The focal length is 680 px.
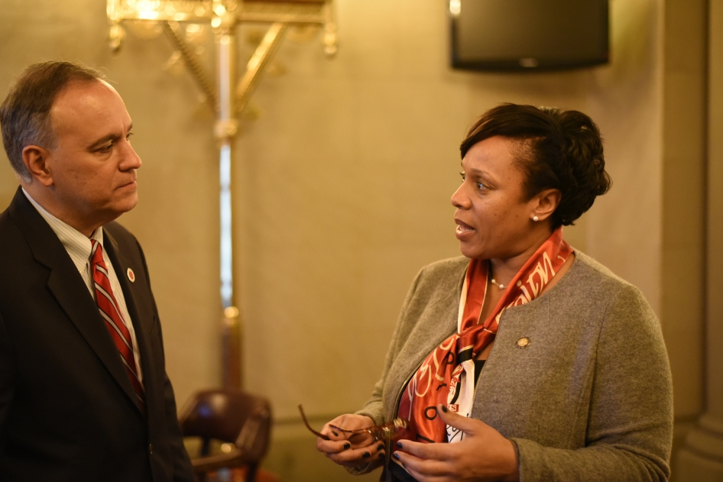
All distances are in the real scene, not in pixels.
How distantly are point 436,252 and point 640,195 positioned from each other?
1.25 meters

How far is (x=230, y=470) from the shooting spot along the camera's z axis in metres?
3.30

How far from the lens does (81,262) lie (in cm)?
175

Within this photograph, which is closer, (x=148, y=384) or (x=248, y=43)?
(x=148, y=384)

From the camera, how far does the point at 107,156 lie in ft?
5.80

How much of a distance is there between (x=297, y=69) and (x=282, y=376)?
1.79 meters

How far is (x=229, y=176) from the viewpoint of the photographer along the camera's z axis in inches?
141

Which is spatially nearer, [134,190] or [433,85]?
[134,190]

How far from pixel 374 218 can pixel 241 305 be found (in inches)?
36.8

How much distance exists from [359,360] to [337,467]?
635mm

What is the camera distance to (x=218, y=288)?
3.84m

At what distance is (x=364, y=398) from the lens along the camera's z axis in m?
4.07

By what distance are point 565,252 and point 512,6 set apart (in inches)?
101

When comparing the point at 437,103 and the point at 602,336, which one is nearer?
the point at 602,336

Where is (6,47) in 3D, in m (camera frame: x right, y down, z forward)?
(-1.83, -1.00, 3.50)

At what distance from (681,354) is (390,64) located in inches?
94.9

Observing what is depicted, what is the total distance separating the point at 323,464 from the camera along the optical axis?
3.95m

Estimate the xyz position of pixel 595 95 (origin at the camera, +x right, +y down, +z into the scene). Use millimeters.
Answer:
(1483, -919, 4278)

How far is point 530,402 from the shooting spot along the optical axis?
1.55 metres

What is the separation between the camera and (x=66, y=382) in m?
1.56

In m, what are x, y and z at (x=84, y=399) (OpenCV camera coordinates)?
(-0.64, 0.37, 1.57)
